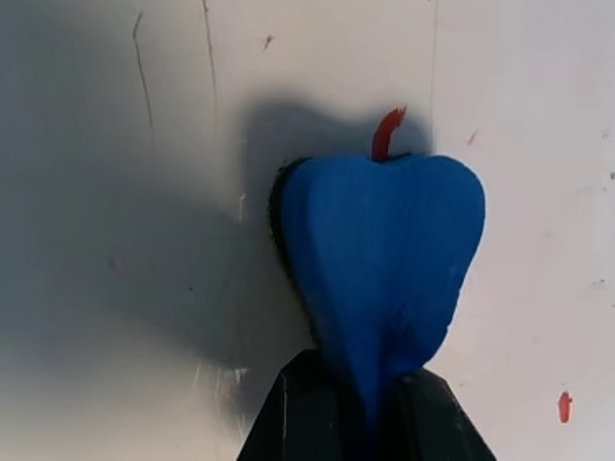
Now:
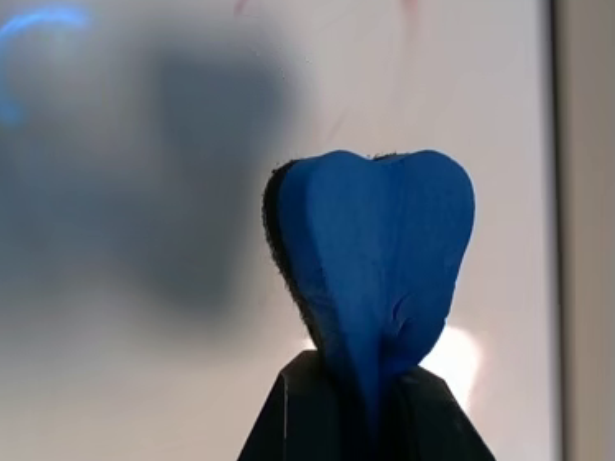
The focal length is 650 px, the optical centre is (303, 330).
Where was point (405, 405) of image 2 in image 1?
on the gripper
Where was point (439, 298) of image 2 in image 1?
on the gripper
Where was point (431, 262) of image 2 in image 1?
on the gripper
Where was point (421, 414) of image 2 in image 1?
on the gripper
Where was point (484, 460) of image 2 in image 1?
on the gripper
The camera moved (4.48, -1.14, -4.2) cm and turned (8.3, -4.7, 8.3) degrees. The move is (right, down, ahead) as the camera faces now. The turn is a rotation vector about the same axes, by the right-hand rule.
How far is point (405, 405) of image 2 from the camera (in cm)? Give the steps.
Same point in image 1: it moves with the camera, so can't triangulate
Estimated depth ≈ 10.0 cm
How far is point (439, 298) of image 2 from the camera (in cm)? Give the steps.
Same point in image 1: it moves with the camera, so can't triangulate
Estimated depth ≈ 11.3 cm
